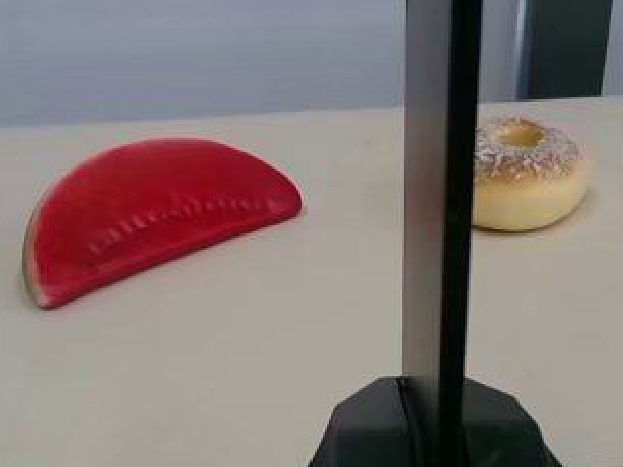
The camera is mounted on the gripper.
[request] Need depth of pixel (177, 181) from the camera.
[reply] 0.380m
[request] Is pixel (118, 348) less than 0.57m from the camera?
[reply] yes
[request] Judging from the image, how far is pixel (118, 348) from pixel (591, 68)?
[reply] 0.556m
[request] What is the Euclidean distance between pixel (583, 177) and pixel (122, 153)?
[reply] 0.221m
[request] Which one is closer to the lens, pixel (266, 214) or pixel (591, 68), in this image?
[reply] pixel (266, 214)
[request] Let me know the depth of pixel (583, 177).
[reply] 0.386m
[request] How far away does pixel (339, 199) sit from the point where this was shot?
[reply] 0.427m
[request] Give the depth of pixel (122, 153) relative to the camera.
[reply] 0.384m
